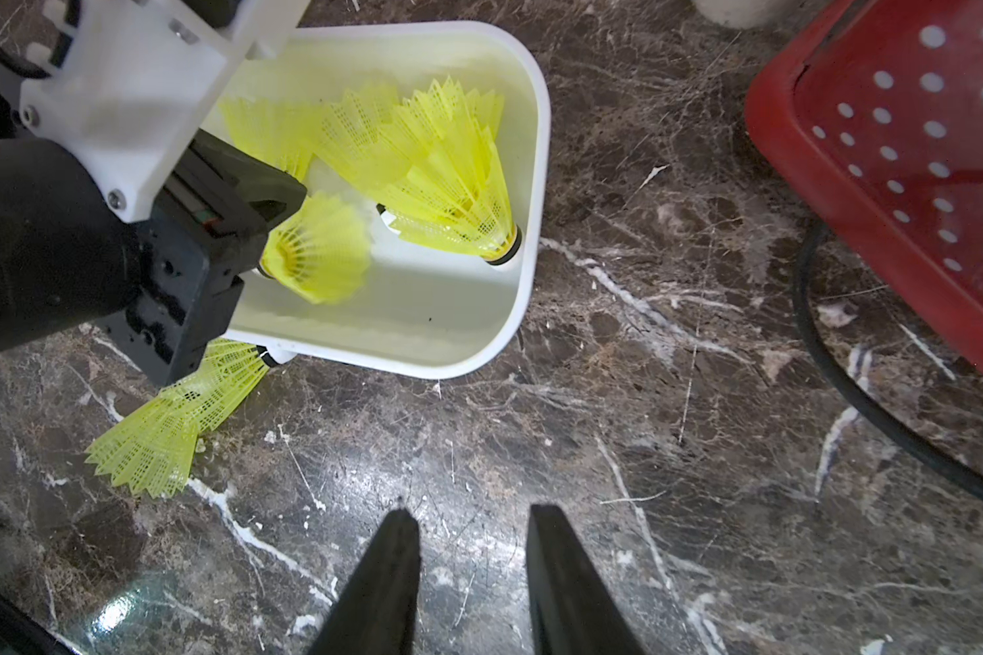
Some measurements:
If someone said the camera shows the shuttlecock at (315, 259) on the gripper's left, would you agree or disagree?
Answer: Agree.
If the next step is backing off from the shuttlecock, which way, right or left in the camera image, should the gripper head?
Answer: Right.
